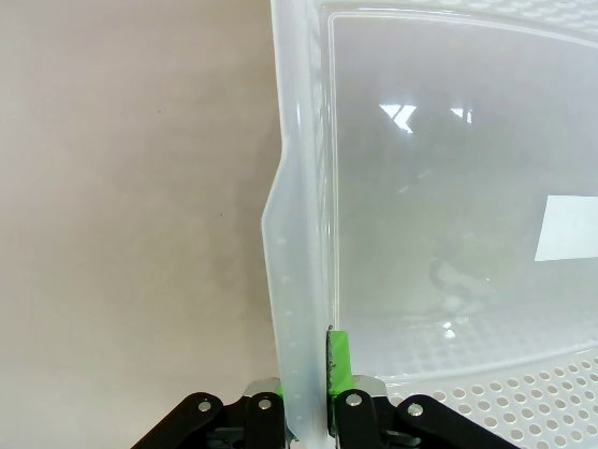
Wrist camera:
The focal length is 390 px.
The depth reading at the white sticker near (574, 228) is 17.8 centimeters.
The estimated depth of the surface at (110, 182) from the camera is 16.7 centimeters.
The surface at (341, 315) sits 19.7 centimeters from the camera.
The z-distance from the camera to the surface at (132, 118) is 15.5 centimeters.
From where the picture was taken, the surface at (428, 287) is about 18.8 centimeters away.
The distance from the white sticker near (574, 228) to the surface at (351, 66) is 15.0 centimeters.
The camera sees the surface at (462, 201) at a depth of 17.1 centimeters.
